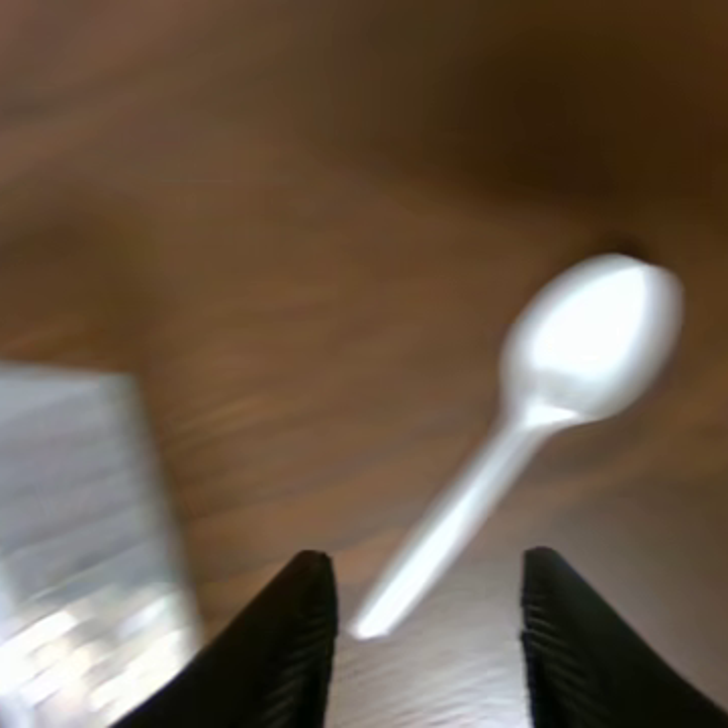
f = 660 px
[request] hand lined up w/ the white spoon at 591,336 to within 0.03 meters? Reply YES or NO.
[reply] NO
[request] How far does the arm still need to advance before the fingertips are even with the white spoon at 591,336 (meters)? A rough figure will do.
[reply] 0.14 meters
